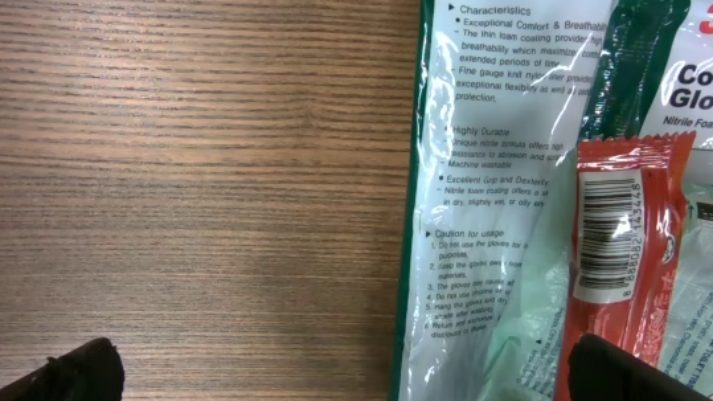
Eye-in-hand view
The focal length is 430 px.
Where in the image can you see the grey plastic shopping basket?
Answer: no grey plastic shopping basket visible
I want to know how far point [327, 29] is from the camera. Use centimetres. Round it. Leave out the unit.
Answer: 14
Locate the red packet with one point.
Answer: [630, 262]
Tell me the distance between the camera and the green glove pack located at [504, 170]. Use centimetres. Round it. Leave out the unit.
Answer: 14
